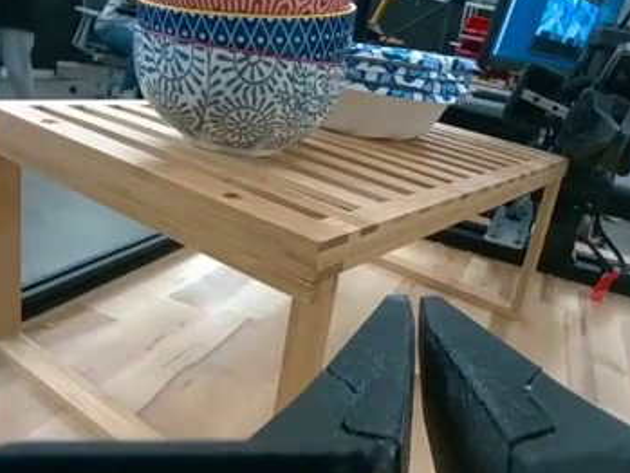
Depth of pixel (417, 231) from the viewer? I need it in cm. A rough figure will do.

29 cm from the camera.

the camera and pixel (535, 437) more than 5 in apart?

no

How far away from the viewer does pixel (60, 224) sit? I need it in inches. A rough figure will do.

Depth: 106 in.

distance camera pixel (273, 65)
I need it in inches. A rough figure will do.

11 in.

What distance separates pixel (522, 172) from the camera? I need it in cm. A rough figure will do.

Somewhere near 42 cm.

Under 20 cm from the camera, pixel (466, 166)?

no

